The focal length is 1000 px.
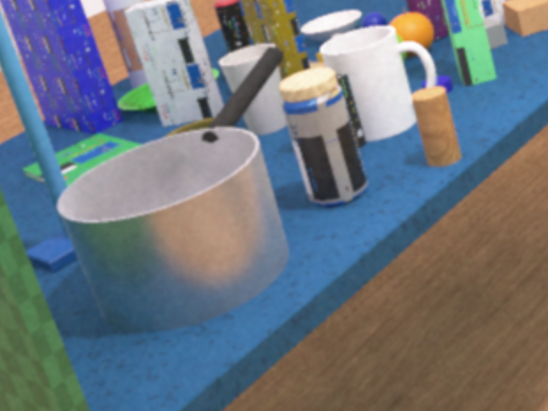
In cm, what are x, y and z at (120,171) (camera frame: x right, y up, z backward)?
(-15.9, 3.5, -102.4)

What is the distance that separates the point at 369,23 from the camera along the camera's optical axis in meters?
1.58

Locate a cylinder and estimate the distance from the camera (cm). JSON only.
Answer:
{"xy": [436, 126], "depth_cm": 103.8}

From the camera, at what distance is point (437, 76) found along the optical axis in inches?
50.65

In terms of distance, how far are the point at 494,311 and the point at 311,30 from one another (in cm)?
64.9

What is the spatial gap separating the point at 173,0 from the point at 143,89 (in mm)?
298

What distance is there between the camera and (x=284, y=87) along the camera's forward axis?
3.284 feet

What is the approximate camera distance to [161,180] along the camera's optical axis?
1.04 meters

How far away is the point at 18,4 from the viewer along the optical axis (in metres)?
1.55

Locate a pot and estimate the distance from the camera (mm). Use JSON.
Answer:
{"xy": [187, 239], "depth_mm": 862}

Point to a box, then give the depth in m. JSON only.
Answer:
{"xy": [175, 59], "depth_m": 1.426}

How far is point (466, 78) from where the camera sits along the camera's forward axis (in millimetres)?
1258

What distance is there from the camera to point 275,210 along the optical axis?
944 mm

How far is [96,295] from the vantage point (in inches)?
36.74

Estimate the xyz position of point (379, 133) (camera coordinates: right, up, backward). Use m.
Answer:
(0.125, 0.085, -1.178)

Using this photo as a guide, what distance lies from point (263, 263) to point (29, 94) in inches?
13.58
